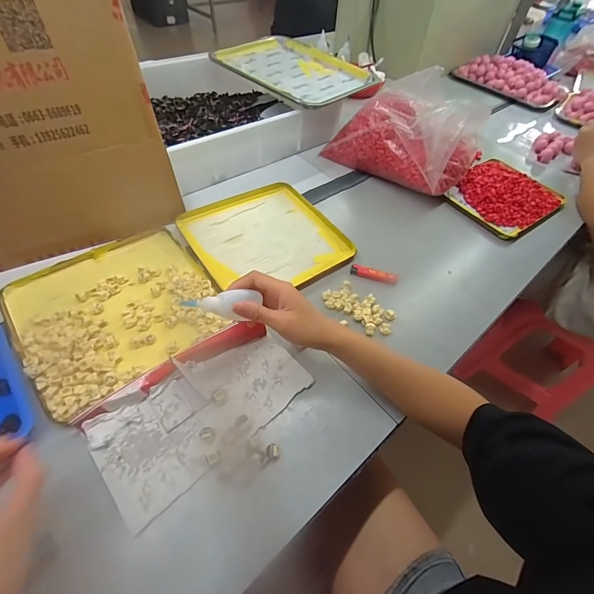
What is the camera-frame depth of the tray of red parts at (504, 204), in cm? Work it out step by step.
Opposite edges: (467, 171), (540, 223)
Actual span parallel to the image plane ≈ 19.9 cm
Span in the image = √((540 − 467)² + (223 − 171)²) = 90 px
Focal length ≈ 330 px
Distance from the camera = focal length × actual span ÷ span in the image = 330 × 19.9 ÷ 90 = 73.0 cm
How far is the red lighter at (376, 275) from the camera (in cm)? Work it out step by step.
Opposite edges: (350, 268), (397, 280)
Actual span parallel to the image plane ≈ 8.2 cm
Span in the image = √((397 − 350)² + (280 − 268)²) = 49 px
Distance from the camera = focal length × actual span ÷ span in the image = 330 × 8.2 ÷ 49 = 55.2 cm
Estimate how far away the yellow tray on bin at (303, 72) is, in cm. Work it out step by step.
Opposite edges: (210, 55), (375, 82)
Actual span parallel to the image plane ≈ 40.1 cm
Span in the image = √((375 − 210)² + (82 − 55)²) = 167 px
Distance from the camera = focal length × actual span ÷ span in the image = 330 × 40.1 ÷ 167 = 79.2 cm
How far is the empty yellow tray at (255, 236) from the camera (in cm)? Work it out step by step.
Opposite edges: (176, 220), (356, 253)
Actual span parallel to the image plane ≈ 32.7 cm
Span in the image = √((356 − 176)² + (253 − 220)²) = 183 px
Distance from the camera = focal length × actual span ÷ span in the image = 330 × 32.7 ÷ 183 = 59.0 cm
